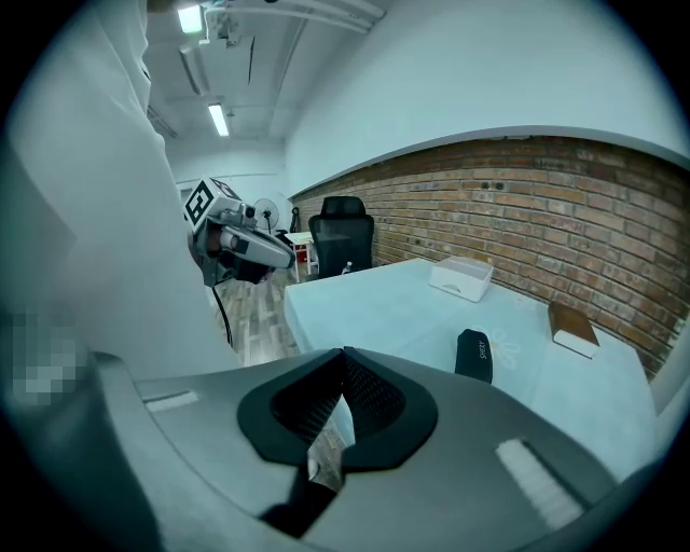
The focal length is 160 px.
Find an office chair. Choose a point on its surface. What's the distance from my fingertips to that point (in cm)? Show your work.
Where the fingertips would meet: at (336, 347), depth ≈ 10.7 cm
Office chair: at (345, 243), depth ≈ 121.1 cm
Forward = object depth − fingertip depth = 121.1 − 10.7 = 110.4 cm
Right of the fingertips ≈ 0.0 cm
Down from the fingertips ≈ -26.2 cm
Total distance = √(forward² + right² + down²) = √(110.4² + 0.0² + (-26.2)²) = 113.5 cm
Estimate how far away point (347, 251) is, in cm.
122.2
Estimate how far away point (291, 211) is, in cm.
373.2
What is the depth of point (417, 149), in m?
0.780
